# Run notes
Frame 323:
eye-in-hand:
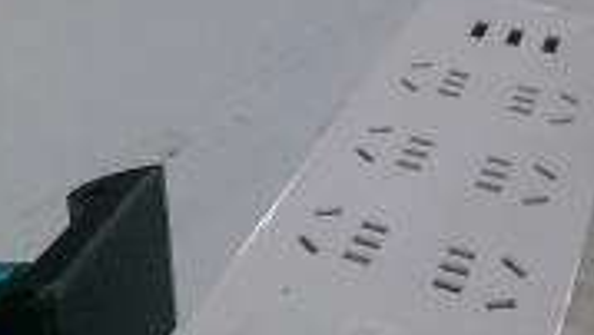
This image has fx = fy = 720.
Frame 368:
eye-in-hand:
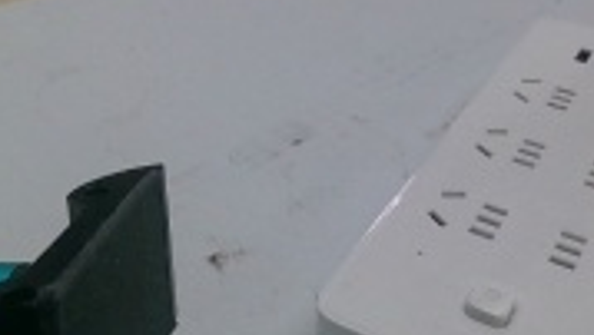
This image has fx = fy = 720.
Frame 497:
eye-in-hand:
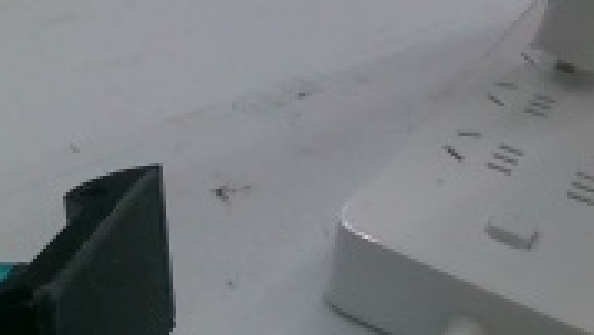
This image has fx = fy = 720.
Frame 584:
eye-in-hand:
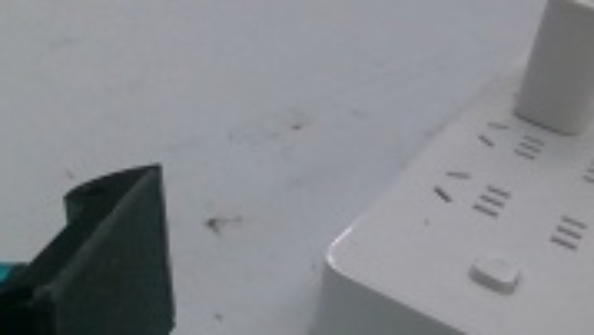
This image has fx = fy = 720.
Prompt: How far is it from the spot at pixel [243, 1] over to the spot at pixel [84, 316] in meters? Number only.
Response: 0.364

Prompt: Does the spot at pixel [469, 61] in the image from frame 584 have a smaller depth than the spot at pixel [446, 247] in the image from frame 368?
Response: No.

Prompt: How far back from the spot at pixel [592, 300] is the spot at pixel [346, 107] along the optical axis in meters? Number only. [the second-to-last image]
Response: 0.129

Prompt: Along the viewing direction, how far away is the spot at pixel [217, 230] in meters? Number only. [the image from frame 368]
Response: 0.265

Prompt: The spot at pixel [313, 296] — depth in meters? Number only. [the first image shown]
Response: 0.184

